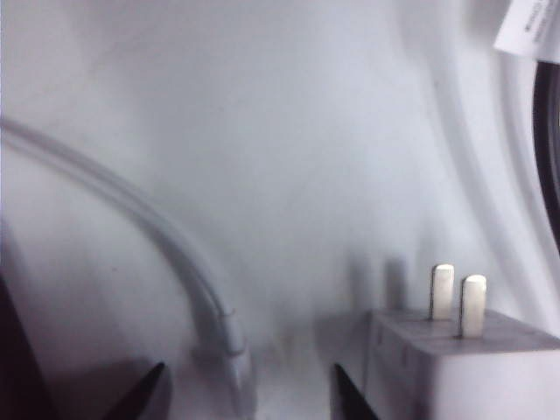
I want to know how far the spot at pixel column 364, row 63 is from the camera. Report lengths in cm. 10.7 cm, roughly.
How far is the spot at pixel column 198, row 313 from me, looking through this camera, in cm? Looks like 10.3 cm.
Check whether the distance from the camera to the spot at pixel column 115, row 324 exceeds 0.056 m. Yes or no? Yes.
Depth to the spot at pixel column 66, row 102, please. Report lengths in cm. Roughly 9.1 cm from the viewpoint.
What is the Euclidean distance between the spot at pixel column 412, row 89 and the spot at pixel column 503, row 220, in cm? approx 5.0 cm
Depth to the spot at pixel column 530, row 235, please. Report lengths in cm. Estimated at 12.7 cm.
